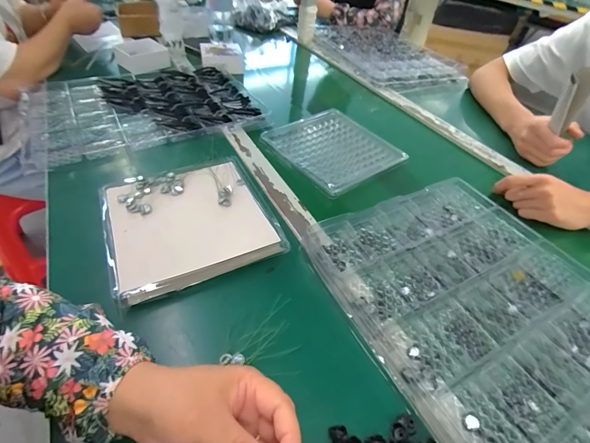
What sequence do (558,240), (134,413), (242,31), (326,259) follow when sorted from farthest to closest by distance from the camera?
(242,31)
(558,240)
(326,259)
(134,413)

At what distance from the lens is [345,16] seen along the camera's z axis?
1343mm

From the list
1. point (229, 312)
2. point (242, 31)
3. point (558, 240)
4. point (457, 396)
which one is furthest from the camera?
point (242, 31)

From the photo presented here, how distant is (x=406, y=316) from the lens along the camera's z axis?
371 mm

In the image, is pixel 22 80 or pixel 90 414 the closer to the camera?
pixel 90 414

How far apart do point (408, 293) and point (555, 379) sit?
155 millimetres

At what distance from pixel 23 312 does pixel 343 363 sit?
0.299 meters

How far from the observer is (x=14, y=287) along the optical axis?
0.283 metres

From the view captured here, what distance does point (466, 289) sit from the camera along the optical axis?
15.98 inches

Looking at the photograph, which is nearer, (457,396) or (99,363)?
(99,363)

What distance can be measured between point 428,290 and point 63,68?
1033mm

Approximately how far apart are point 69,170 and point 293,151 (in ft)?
1.267

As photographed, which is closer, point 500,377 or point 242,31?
point 500,377

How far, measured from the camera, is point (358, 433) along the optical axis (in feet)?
0.988

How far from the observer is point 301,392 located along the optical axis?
0.318 m

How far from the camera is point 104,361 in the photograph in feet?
0.787

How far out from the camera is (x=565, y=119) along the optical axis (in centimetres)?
59.2

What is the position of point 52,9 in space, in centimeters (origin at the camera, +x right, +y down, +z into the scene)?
(-70.7, -61.6, 88.1)

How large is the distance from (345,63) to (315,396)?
96.6cm

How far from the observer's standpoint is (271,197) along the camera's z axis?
51.5cm

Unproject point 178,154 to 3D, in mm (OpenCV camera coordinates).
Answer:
(-212, -121, 573)

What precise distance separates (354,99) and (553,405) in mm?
872

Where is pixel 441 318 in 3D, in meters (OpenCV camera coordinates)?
(0.161, 0.106, 0.375)
